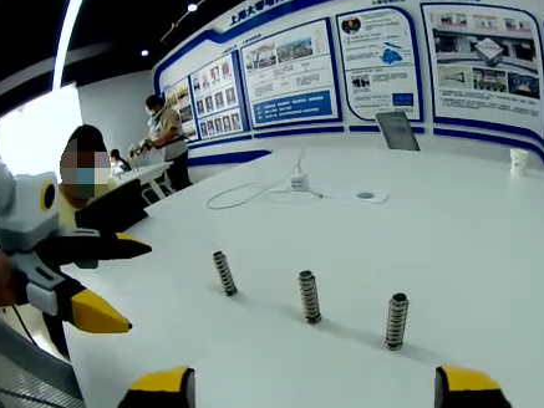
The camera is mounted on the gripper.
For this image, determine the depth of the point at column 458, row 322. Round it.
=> Approximately 0.18 m.
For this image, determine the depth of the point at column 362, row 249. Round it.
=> Approximately 0.35 m.
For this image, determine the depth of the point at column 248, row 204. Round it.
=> Approximately 0.63 m.
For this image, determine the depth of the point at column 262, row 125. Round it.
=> Approximately 3.03 m.
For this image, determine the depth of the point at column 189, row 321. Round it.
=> Approximately 0.27 m.
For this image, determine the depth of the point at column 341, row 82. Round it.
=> Approximately 2.18 m.
